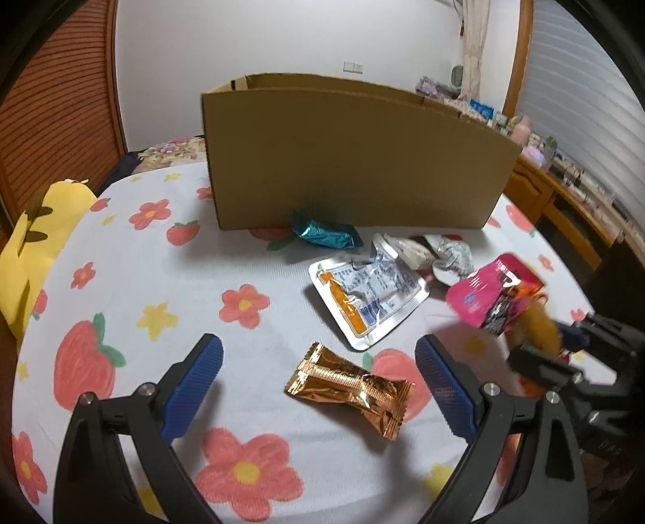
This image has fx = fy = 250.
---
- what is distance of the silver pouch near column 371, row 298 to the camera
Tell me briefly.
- Estimated at 16.4 cm.
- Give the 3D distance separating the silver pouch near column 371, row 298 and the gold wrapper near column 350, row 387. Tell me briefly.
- Around 6.7 cm, point to point.
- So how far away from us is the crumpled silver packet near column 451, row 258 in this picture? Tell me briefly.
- It's roughly 18.6 cm from the lens.
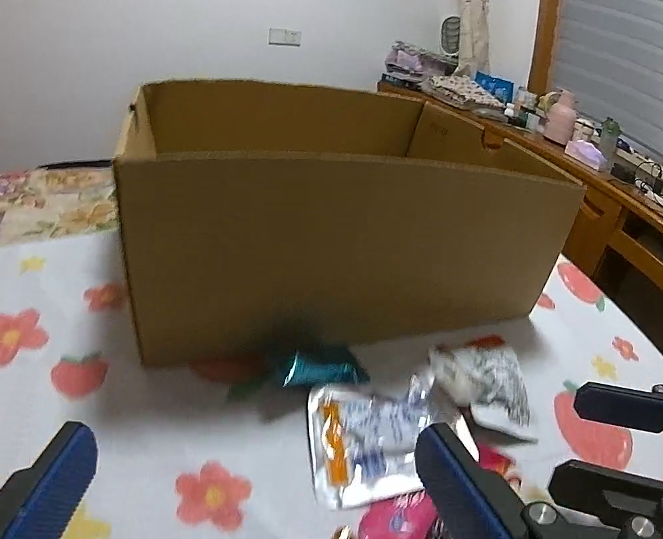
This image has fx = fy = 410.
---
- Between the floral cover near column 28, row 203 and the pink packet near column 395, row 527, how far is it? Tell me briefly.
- They're about 111.2 cm apart.
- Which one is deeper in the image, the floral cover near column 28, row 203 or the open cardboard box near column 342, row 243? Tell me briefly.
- the floral cover
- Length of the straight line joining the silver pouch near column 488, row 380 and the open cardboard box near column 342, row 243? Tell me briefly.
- Close to 11.7 cm.
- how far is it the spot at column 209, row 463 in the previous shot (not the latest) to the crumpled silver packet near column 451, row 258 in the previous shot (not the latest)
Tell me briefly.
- It comes to 22.2 cm.
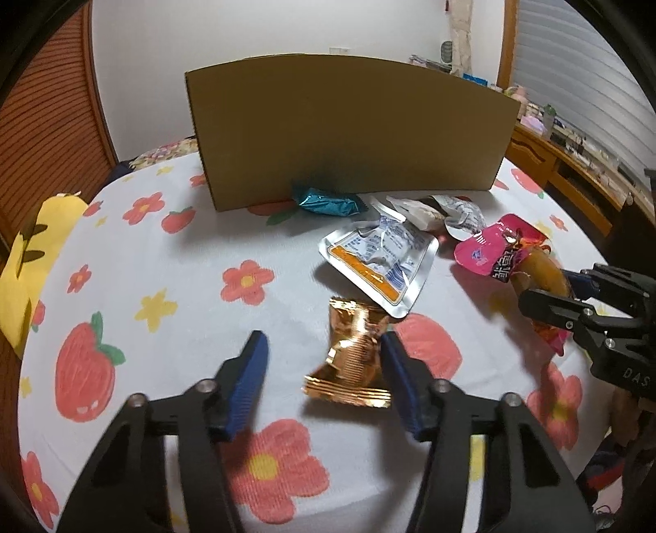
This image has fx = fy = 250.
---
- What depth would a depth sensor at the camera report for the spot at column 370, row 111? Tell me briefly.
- 15.6 cm, roughly.
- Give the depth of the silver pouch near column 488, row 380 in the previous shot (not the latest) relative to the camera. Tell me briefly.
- About 22.1 cm from the camera.
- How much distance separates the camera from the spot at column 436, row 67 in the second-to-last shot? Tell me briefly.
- The camera is 196.3 cm from the spot at column 436, row 67 in the second-to-last shot.
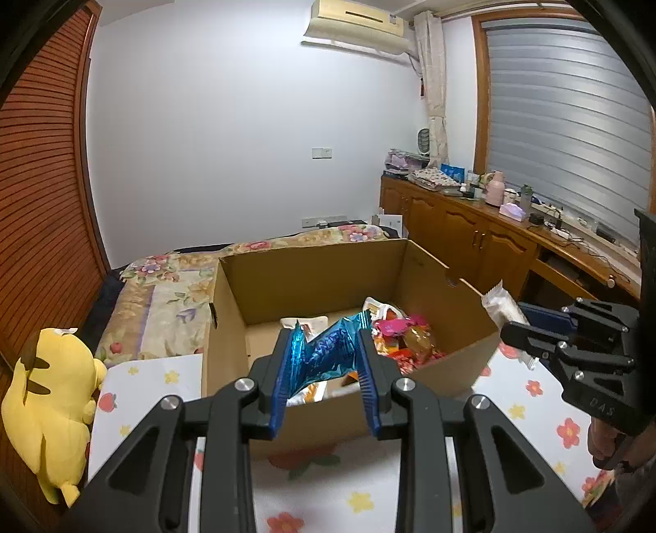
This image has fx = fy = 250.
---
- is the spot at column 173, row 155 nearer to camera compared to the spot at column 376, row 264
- no
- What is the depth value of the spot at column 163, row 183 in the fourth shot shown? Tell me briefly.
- 153.1 cm.
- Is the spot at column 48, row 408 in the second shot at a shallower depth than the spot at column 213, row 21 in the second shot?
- yes
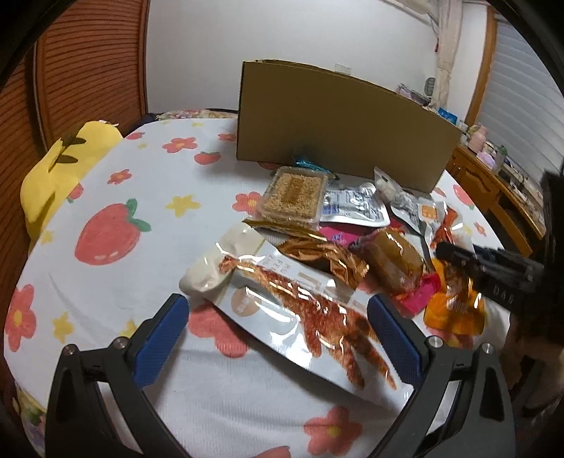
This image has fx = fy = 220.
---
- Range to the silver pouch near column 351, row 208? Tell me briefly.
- 19.7 cm from the camera.
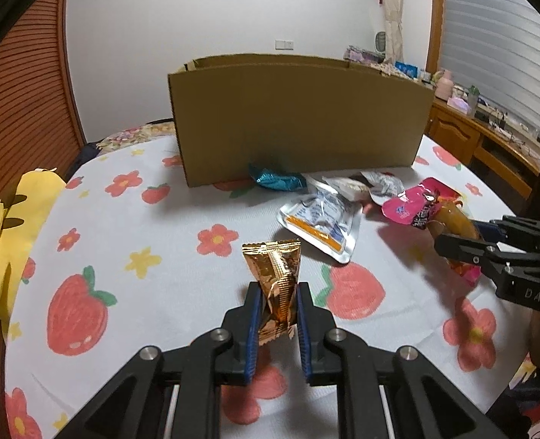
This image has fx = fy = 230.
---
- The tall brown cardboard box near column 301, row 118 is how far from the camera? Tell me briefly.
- It's 21.1 cm away.
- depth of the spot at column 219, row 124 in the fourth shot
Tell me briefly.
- 149.3 cm from the camera.
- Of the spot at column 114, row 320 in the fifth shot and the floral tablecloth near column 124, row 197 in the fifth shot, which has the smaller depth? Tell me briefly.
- Should be the spot at column 114, row 320 in the fifth shot.
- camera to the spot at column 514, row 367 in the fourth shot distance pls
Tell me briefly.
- That's 29.7 cm.
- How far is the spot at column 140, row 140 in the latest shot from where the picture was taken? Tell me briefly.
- Somewhere near 98.1 cm.
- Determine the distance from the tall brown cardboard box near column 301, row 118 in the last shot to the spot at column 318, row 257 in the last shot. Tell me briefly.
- 13.3 cm
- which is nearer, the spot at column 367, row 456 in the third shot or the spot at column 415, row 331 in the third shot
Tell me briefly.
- I'd say the spot at column 367, row 456 in the third shot.
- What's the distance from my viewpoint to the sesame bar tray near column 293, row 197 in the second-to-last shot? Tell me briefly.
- Depth: 18.1 cm.
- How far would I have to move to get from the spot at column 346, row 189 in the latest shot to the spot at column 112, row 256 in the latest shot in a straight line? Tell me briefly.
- Somewhere around 21.6 cm.
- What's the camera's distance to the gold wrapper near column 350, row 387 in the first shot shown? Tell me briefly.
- Somewhere near 11.3 cm.
